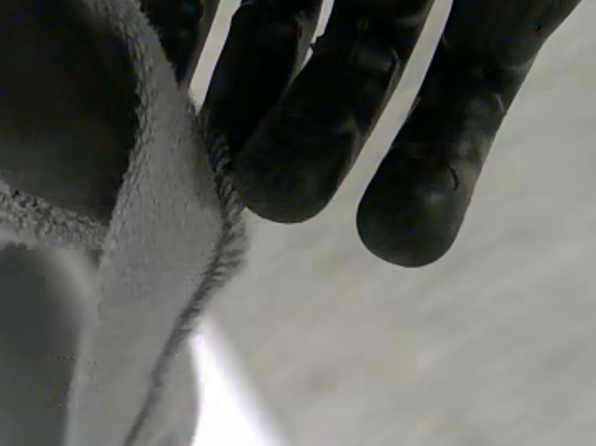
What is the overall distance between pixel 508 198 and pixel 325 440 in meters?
0.262

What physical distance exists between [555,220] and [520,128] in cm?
8.1

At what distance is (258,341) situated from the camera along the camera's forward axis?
638 mm

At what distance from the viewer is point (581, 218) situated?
0.545m

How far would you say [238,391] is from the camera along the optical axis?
0.638 meters

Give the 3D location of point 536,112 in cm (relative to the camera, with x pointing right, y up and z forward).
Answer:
(19.1, 8.8, 57.2)

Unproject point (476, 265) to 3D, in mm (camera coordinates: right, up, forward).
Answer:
(146, -36, 570)

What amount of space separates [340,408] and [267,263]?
0.154 meters

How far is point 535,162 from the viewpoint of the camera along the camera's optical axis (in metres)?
0.566

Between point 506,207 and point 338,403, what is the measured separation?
22.1cm

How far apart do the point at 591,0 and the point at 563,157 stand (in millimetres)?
127

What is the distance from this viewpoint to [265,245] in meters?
0.651

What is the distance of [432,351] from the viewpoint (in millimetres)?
572

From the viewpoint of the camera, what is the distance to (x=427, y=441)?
0.561 m

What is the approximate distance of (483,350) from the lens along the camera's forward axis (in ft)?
1.824

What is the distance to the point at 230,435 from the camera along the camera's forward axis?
59.3 cm

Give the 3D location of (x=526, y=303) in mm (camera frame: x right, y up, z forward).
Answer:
(180, -65, 550)

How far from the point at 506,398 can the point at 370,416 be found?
0.114 meters
